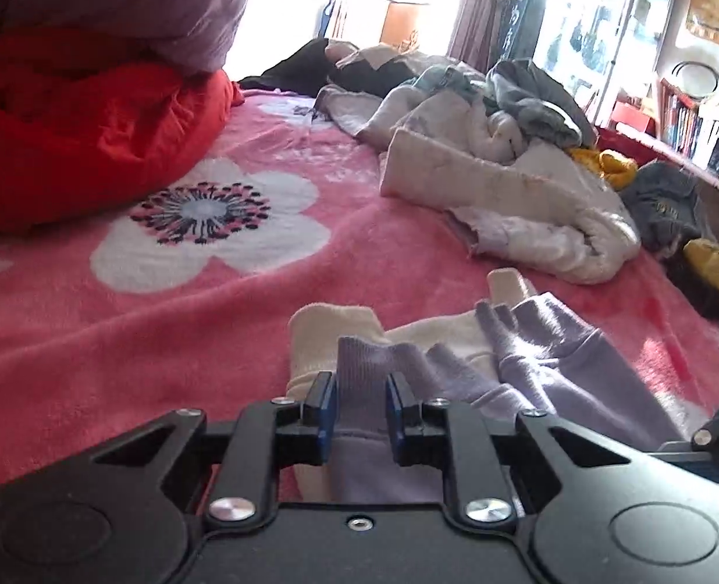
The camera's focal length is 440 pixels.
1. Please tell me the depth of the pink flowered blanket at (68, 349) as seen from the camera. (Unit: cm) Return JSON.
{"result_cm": 17.1}
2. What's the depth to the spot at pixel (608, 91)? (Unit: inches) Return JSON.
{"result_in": 58.7}
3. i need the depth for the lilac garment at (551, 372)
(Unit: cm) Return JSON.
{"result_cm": 20.8}
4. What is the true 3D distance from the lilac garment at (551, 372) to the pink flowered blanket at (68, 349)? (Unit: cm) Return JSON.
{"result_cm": 24.1}
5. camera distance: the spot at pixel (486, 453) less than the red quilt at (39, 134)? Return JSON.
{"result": true}
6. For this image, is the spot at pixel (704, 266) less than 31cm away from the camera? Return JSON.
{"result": false}
